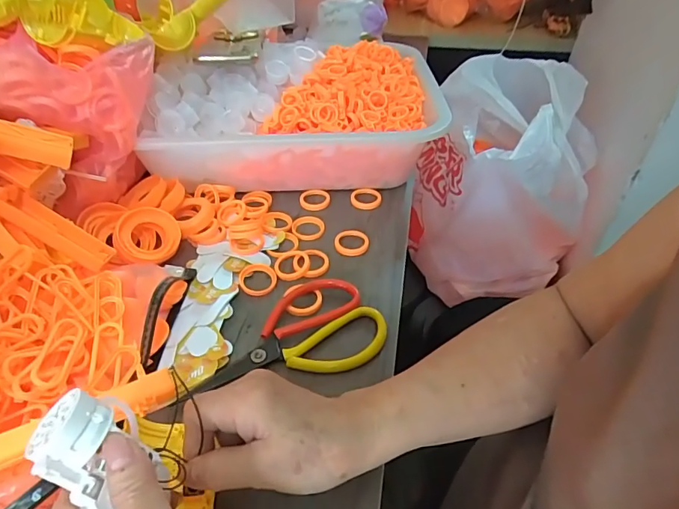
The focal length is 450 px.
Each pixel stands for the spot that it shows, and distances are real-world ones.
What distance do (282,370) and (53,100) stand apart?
31.5cm

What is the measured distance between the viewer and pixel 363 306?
1.301 feet

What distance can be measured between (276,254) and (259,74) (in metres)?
0.257

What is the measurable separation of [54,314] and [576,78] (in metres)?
0.681

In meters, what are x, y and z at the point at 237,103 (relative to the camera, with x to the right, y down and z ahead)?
(-0.115, -0.170, 0.507)

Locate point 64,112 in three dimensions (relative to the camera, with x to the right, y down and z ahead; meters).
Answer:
(-0.253, -0.131, 0.405)

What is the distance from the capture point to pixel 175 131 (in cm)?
49.0

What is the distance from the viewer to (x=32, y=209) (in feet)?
1.244

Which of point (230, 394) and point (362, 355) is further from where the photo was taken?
point (362, 355)

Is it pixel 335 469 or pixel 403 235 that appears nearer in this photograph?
pixel 335 469

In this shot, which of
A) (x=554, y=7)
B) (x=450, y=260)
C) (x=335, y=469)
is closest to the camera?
(x=335, y=469)

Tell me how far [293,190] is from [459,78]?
0.299m

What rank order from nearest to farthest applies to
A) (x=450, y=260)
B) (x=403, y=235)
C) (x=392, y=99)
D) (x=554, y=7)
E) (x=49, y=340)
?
(x=49, y=340) → (x=403, y=235) → (x=392, y=99) → (x=450, y=260) → (x=554, y=7)

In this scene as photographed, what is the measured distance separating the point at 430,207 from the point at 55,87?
51.5 cm

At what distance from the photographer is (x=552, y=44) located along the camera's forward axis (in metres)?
0.931

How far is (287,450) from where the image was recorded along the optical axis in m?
0.238

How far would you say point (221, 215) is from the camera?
1.624 ft

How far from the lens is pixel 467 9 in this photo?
0.966m

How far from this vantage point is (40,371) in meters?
0.297

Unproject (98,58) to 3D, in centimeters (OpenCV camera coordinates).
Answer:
(-22.6, -18.3, 41.3)

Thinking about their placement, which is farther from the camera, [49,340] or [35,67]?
[35,67]

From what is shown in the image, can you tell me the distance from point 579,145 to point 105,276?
668 millimetres

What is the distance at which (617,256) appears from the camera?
0.284m
